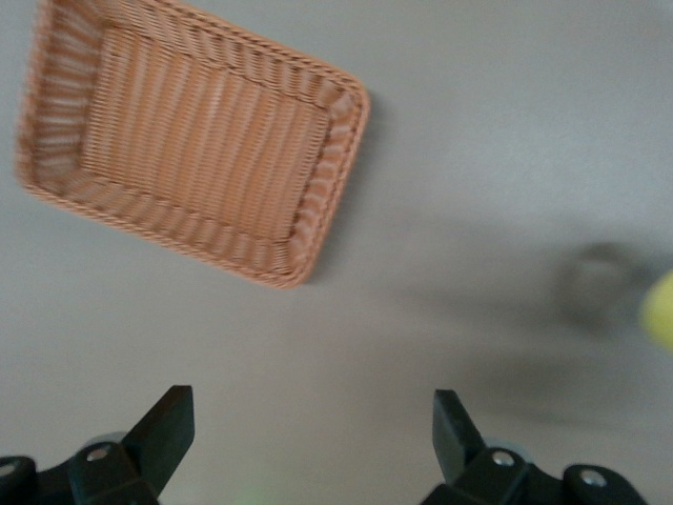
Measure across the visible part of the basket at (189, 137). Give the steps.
Physical span ≈ 34.7 cm
Edges: (28, 69), (343, 189)
Span in pixels = √((343 − 28)² + (189 − 69)²) = 337 px
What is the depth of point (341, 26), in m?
0.458
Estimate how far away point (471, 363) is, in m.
0.555
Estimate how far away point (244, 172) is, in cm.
49.6
